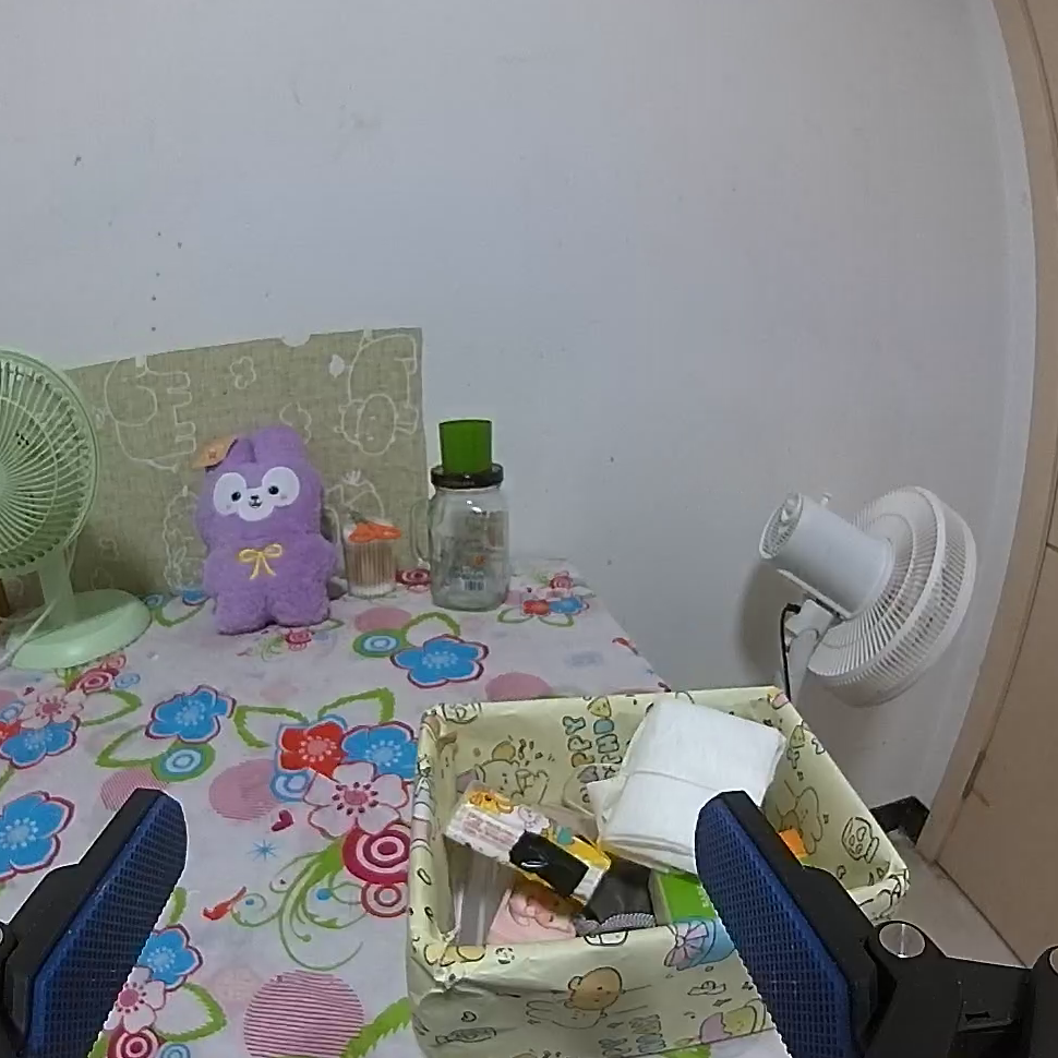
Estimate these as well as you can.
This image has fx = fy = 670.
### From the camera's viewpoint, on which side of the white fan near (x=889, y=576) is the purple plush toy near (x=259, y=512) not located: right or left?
Right

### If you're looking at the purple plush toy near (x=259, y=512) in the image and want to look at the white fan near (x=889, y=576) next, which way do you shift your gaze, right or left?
Right

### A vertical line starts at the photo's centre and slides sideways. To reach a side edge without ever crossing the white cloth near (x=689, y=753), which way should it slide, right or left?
Left

